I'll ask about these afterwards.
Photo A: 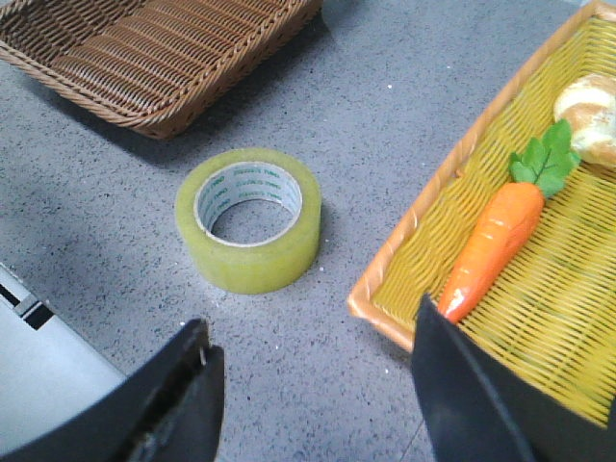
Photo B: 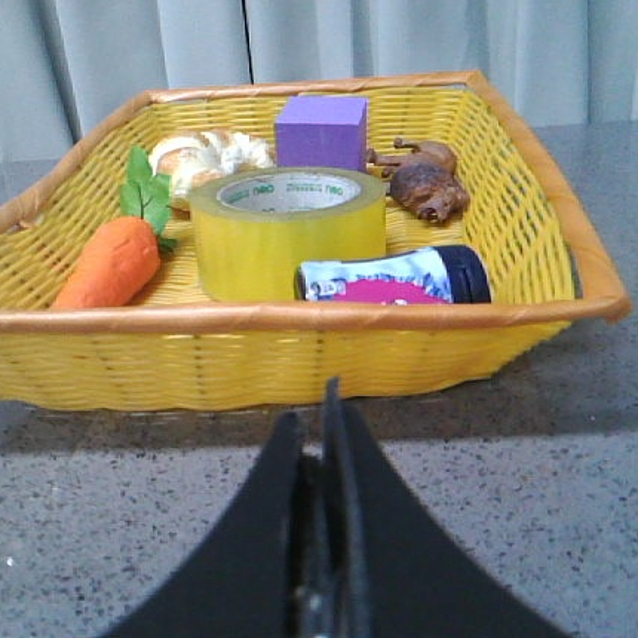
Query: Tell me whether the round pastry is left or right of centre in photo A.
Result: right
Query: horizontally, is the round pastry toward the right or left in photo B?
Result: left
